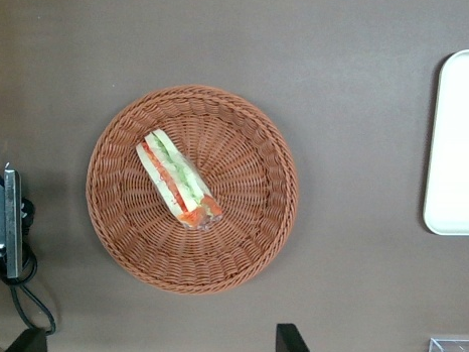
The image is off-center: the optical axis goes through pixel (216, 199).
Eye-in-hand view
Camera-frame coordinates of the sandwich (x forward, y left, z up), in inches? (18.8, 1.5, 0.3)
